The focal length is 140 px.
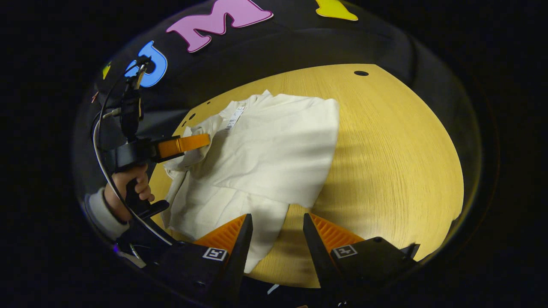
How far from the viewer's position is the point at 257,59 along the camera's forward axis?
1.449ft

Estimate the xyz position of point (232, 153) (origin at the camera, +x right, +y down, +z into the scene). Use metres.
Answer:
(-0.100, -0.010, 0.315)

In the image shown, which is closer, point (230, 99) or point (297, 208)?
point (297, 208)

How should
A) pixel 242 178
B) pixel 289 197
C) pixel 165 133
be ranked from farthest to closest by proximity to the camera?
pixel 165 133 > pixel 242 178 > pixel 289 197

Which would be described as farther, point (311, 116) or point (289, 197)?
point (311, 116)

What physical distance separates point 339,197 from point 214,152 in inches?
12.71

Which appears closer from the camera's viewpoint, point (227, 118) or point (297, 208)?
point (297, 208)

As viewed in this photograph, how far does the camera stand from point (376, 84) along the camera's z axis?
275 mm

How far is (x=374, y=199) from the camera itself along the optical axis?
0.158 metres

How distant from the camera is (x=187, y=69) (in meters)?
0.413

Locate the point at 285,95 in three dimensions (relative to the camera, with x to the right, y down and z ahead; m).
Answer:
(0.032, -0.206, 0.365)

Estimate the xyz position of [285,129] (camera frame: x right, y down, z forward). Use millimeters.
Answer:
(23, -66, 278)

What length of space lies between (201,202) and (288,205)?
21.1 cm

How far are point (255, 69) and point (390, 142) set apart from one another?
1.975 feet

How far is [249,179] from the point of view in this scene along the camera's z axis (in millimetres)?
237

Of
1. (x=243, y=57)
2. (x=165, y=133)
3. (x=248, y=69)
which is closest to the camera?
(x=243, y=57)

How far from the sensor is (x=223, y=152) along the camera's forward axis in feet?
1.100

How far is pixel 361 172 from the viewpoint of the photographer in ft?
0.620

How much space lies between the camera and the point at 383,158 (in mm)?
182

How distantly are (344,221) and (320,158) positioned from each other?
0.389 ft

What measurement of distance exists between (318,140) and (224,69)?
0.569m

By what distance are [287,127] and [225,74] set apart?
0.499m

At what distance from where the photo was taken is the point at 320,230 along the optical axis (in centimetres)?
10.4
